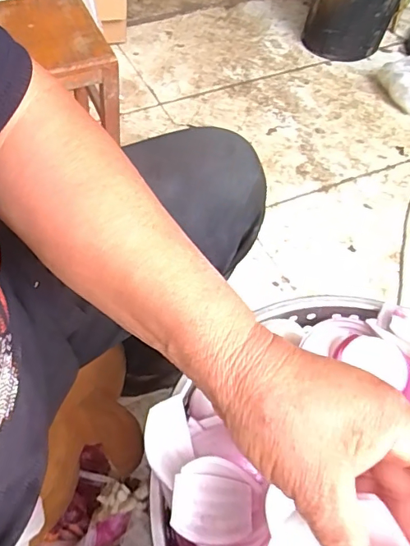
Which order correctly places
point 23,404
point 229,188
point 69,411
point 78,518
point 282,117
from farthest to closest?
1. point 282,117
2. point 78,518
3. point 69,411
4. point 229,188
5. point 23,404

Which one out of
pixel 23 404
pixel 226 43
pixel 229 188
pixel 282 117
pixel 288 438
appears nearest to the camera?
pixel 288 438

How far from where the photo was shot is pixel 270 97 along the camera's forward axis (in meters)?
1.22

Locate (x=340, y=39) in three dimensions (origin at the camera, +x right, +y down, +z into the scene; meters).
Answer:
(0.364, -0.653, 1.284)

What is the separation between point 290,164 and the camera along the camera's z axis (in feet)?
3.56

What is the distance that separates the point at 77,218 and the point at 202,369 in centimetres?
10.3

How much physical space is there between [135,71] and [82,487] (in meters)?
1.02

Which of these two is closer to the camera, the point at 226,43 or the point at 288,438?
the point at 288,438

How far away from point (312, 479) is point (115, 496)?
1.551 feet

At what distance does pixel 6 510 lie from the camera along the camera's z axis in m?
0.32

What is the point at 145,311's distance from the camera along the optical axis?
0.26m

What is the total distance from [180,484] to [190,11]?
4.875ft

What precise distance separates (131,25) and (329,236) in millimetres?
938

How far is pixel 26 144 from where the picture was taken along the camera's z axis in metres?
0.24

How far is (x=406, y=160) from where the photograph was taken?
1.12m

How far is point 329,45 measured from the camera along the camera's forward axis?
130.6 cm

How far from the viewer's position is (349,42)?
1.28 m

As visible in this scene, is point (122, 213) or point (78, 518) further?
point (78, 518)

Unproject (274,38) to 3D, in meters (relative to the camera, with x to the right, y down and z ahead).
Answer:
(0.202, -0.709, 1.355)

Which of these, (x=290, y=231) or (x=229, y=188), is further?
(x=290, y=231)

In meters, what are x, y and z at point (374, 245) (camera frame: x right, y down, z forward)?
(0.314, -0.065, 0.978)

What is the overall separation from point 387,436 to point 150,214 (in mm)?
151

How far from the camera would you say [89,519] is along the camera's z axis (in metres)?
0.64
